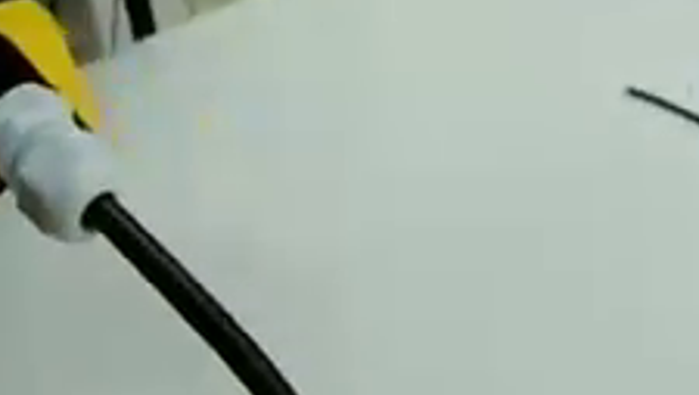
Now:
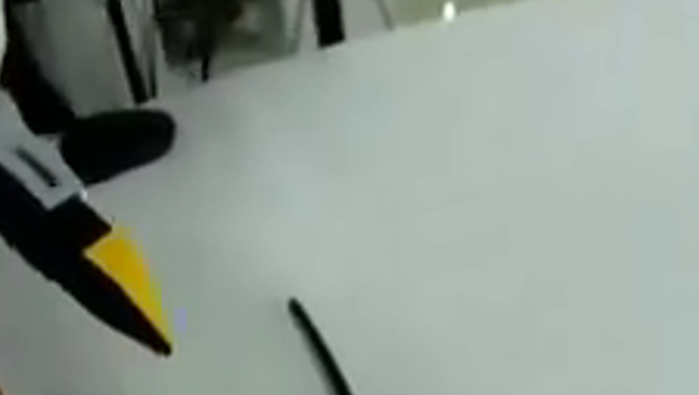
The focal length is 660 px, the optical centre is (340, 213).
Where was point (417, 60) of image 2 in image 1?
[226, 39]
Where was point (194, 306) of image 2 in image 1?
[70, 268]
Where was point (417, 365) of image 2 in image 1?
[263, 275]
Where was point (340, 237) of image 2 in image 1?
[181, 192]
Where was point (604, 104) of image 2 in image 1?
[394, 49]
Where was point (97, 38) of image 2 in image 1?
out of view
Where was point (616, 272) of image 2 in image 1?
[418, 178]
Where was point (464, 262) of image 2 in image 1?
[288, 192]
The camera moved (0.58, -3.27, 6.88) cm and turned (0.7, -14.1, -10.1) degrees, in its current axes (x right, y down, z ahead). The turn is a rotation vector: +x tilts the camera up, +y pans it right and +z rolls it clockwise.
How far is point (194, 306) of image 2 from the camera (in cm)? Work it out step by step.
In image 1: (70, 268)
Lens distortion: too large to triangulate
Estimated depth ≈ 35.5 cm
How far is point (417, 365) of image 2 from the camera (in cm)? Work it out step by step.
In image 1: (263, 275)
Lens distortion: small
With the camera's turn undone = (263, 275) rotated by (-0.7, 14.1, 10.1) degrees = (415, 283)
Shift in y = 283 - 365 = -82 px
Pixels from centre = 283 - 213 = 70 px
Depth = (focal length * move down - pixels from centre * move ahead) / shift = (660 * (-3.27) - 70 * 6.88) / (-82) = (-2158.2 - 481.6) / (-82) = -2639.8 / (-82) = 32.2 cm
